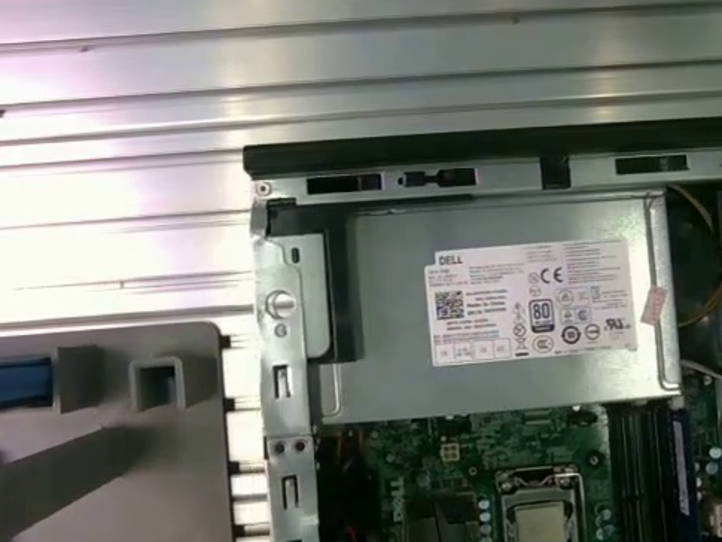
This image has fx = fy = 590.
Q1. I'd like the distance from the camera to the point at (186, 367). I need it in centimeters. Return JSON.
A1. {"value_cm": 34.0}

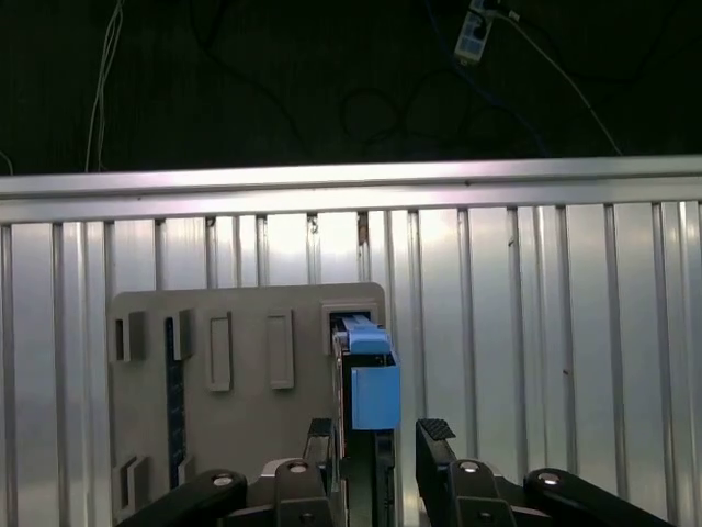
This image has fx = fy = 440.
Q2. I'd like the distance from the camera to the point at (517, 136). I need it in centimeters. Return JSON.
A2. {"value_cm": 120.4}

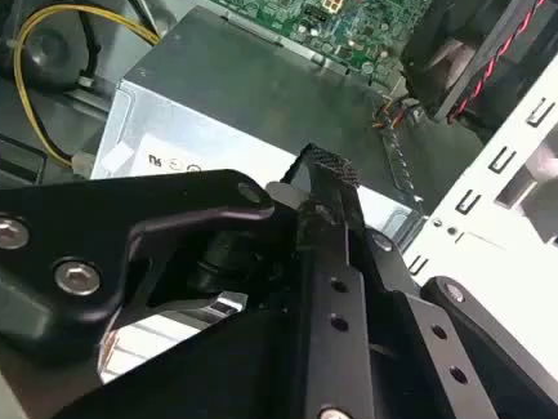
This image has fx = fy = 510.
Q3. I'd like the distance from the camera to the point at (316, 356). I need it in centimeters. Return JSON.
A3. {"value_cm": 7.5}

